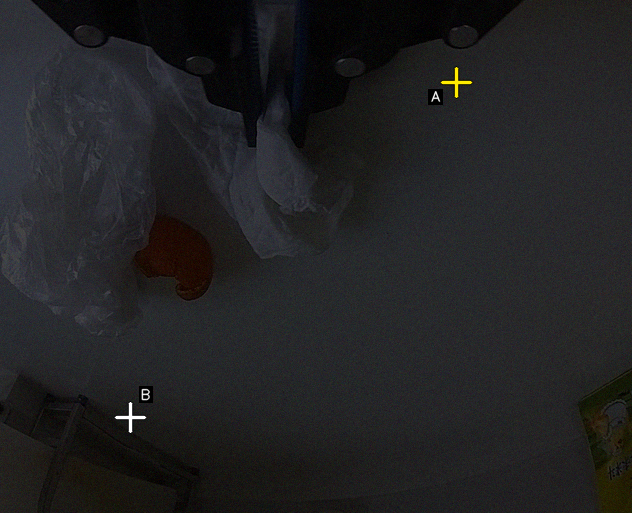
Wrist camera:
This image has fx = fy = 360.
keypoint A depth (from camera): 11.6 cm
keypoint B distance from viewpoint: 32.2 cm
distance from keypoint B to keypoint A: 39.9 cm
